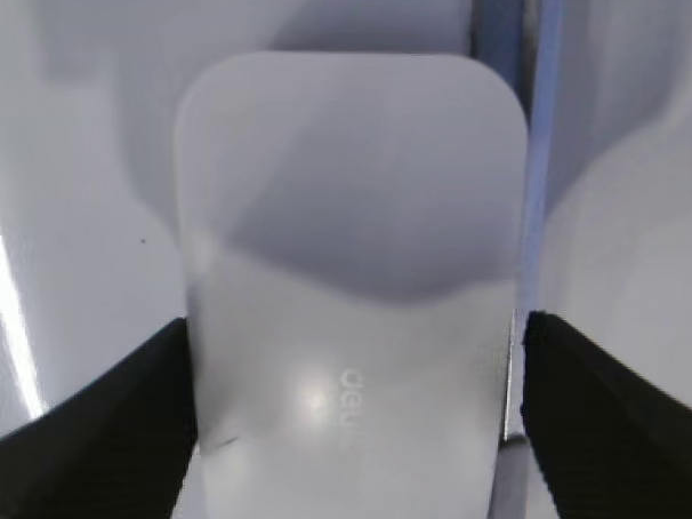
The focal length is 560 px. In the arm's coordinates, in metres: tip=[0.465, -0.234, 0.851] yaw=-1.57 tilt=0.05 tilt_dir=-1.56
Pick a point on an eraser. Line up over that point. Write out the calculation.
Eraser: pixel (348, 288)
Spot straight below the gripper: (362, 350)
Gap right in the image ≈ -0.004 m
Gap up in the image ≈ 0.023 m
Image right, in the arm's axes = (cos(yaw), sin(yaw)) = (cos(-1.57), sin(-1.57)) = (0.001, -1.000)
Image up, in the arm's axes = (-sin(yaw), cos(yaw)) = (1.000, 0.001)
Move = gap right · image right + gap up · image up = -0.004 · (0.001, -1.000) + 0.023 · (1.000, 0.001) = (0.023, 0.004) m
Goal = tip + move = (0.465, -0.234) + (0.023, 0.004) = (0.488, -0.230) m
Length of the move = √(0.023² + 0.004²) = 0.023 m
Already lined up (within 0.02 m)? 0.023 ≥ 0.02, so no
